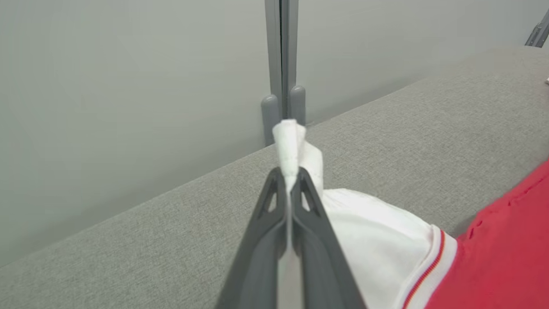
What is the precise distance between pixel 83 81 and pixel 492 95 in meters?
0.590

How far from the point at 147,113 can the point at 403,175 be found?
0.431 meters

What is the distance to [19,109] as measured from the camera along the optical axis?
0.404 metres

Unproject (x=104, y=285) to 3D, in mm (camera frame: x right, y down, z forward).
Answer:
(-137, 105, 225)

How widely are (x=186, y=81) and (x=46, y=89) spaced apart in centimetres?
19.6

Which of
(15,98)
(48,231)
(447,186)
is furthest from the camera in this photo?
(48,231)

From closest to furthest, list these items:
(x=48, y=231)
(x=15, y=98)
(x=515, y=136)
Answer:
1. (x=515, y=136)
2. (x=15, y=98)
3. (x=48, y=231)

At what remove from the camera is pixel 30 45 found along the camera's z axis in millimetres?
365

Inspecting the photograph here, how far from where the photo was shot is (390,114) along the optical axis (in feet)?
1.162

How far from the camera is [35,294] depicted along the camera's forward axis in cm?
22.8

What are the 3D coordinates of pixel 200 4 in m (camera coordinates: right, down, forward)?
(-0.112, -0.230, 0.427)

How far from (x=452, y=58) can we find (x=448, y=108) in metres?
0.613

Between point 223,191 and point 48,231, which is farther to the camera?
point 48,231

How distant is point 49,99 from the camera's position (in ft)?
1.358

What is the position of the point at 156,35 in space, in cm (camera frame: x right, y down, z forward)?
(-17.8, -18.0, 42.6)

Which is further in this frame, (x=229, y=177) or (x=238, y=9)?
(x=238, y=9)

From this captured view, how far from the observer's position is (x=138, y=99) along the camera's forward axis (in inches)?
18.71

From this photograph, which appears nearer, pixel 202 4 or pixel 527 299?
pixel 527 299

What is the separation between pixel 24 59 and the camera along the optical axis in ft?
1.218

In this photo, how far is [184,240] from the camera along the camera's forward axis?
246 millimetres

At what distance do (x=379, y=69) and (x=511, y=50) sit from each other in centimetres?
29.4

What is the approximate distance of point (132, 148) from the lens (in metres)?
0.530

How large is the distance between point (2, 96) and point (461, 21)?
0.996 meters
